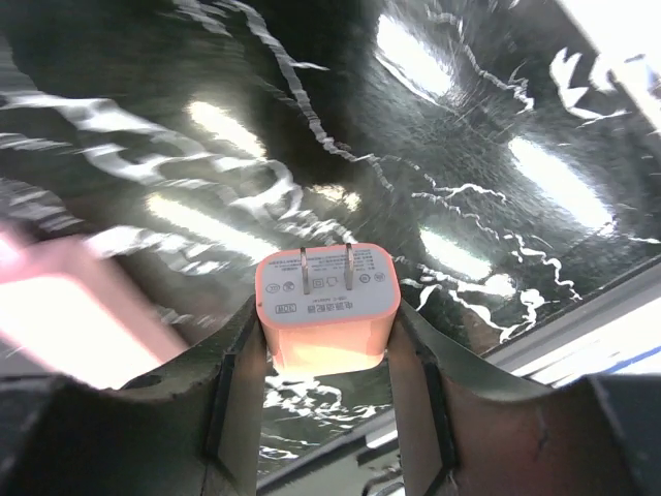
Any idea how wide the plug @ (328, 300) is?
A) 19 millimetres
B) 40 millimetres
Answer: B
